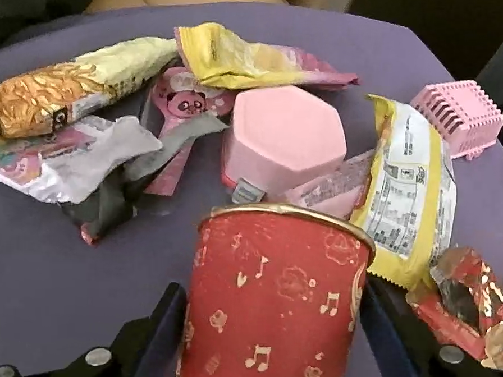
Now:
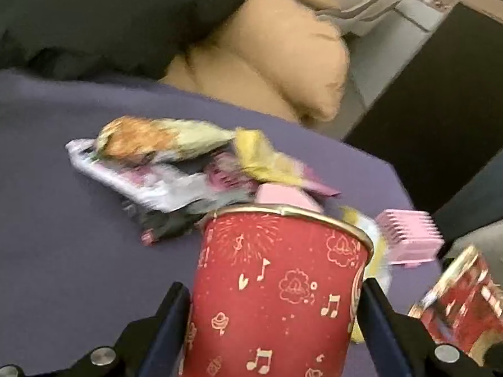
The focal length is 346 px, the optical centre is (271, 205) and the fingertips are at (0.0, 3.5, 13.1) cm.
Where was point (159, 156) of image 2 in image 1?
[76, 109]
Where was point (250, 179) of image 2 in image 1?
[220, 93]
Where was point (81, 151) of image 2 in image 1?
out of view
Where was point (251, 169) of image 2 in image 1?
[215, 78]
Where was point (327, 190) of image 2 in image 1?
[339, 77]
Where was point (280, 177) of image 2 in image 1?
[265, 78]
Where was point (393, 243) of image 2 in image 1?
[448, 132]
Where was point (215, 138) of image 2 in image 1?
[158, 52]
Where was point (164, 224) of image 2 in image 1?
[97, 210]
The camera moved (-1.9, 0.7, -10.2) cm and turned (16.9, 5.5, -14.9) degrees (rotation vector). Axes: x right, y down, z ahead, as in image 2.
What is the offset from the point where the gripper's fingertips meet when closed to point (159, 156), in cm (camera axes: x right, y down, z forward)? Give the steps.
Same point in image 1: (76, 109)
Lens distortion: too large to triangulate
Estimated depth ≈ 25.7 cm
Right of the camera ≈ -8.7 cm
Down from the camera ≈ -3.8 cm
From the fingertips = (right, down, depth) − fingertips = (-8.7, -3.8, 25.7) − (0.0, 3.5, 13.1) = (-8.7, -7.3, 12.6) cm
Is that point where the fingertips would close? no
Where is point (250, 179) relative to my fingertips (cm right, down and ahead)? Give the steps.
Same point in image 1: (220, 93)
Lens distortion: small
With the camera's turn undone = (220, 93) rotated by (-16.9, -5.5, 14.9) degrees = (206, 184)
Disparity in x = 206 − 250 = -44 px
Pixels from centre = 206 − 271 = -65 px
Depth = (focal length × move right − pixels from centre × move ahead) ÷ disparity = (346 × (-1.9) − (-65) × (-10.2)) ÷ (-44) = (-657.4 − 663) ÷ (-44) = -1320.4 ÷ (-44) = 30.0 cm
Right of the camera = (x − centre x) × depth ÷ focal length = (250 − 271) × 30.0 ÷ 346 = -1.8 cm
Down from the camera = (y − centre y) × depth ÷ focal length = (179 − 205) × 30.0 ÷ 346 = -2.3 cm
From the fingertips = (right, down, depth) − fingertips = (-1.8, -2.3, 30.0) − (0.0, 3.5, 13.1) = (-1.8, -5.8, 16.9) cm
Is that point where the fingertips would close? no
